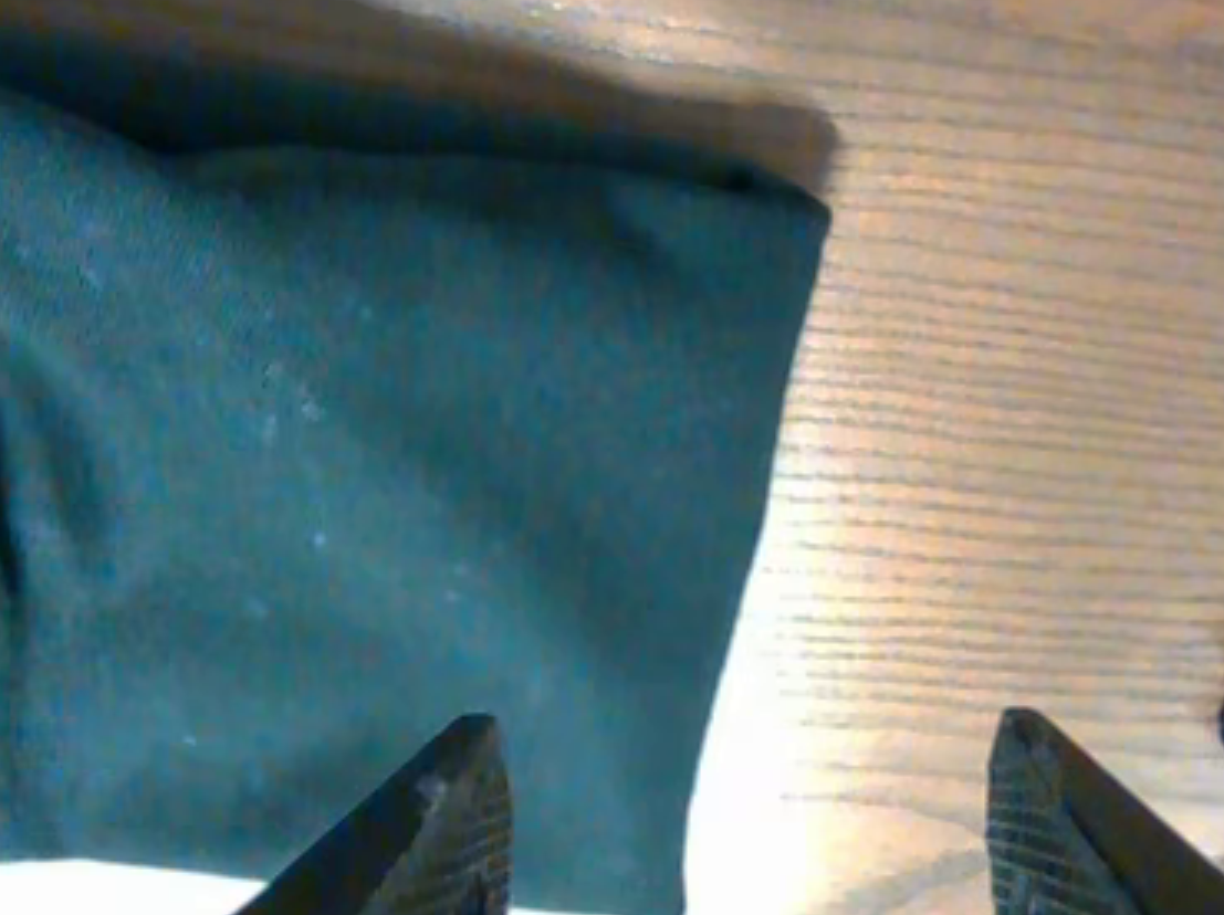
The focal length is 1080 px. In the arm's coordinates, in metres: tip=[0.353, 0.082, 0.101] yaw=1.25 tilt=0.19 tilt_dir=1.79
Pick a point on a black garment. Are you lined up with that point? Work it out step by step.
Black garment: at (257, 475)
Where the gripper would land: (651, 417)
Gap right in the image ~ -0.067 m
Gap up in the image ~ -0.008 m
Image right, in the arm's axes = (cos(yaw), sin(yaw)) = (cos(1.25), sin(1.25)) = (0.315, 0.949)
Image up, in the arm's axes = (-sin(yaw), cos(yaw)) = (-0.949, 0.315)
Move = gap right * image right + gap up * image up = -0.067 * (0.315, 0.949) + (-0.008) * (-0.949, 0.315) = (-0.014, -0.066) m
New position = tip + move = (0.353, 0.082) + (-0.014, -0.066) = (0.339, 0.016) m
Length of the move = sqrt((-0.014)**2 + (-0.066)**2) = 0.067 m
Lined up (within 0.02 m)? 0.067 >= 0.02, so no
